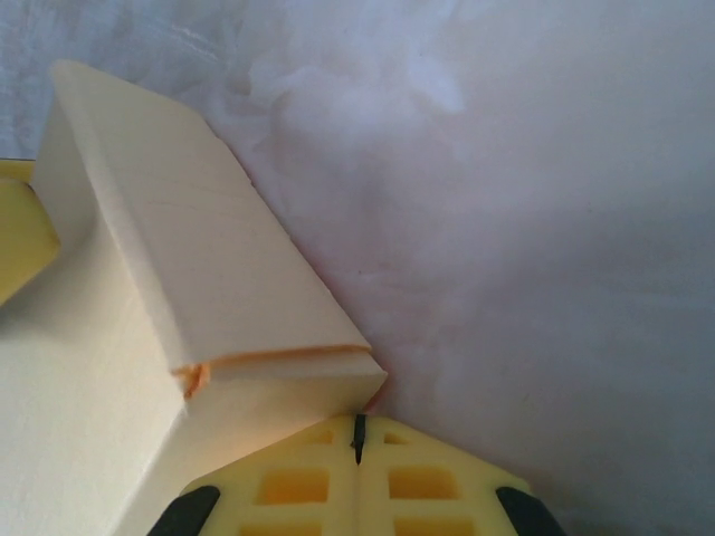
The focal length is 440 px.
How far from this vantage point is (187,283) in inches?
3.01

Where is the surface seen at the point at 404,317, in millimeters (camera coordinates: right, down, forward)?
(10, 9, 91)

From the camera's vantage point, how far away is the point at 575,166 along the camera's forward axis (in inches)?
2.78

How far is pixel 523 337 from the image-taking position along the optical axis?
0.075 meters

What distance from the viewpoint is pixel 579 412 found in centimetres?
6.9

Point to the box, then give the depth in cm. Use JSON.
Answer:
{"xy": [190, 292], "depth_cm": 7.6}

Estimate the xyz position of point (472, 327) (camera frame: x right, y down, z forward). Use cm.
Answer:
(2.1, 1.0, 8.1)

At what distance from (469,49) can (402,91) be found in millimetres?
16

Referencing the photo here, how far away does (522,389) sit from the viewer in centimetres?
7.5

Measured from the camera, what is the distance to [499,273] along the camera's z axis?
7.8 cm

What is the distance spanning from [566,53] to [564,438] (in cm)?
6.3

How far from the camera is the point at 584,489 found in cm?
6.8

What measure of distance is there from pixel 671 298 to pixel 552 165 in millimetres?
27

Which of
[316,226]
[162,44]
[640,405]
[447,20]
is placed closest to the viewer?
[640,405]

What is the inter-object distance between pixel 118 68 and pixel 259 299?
161 mm

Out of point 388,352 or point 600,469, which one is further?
point 388,352

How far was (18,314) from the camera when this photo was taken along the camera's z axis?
0.386 ft

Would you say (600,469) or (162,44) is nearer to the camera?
(600,469)
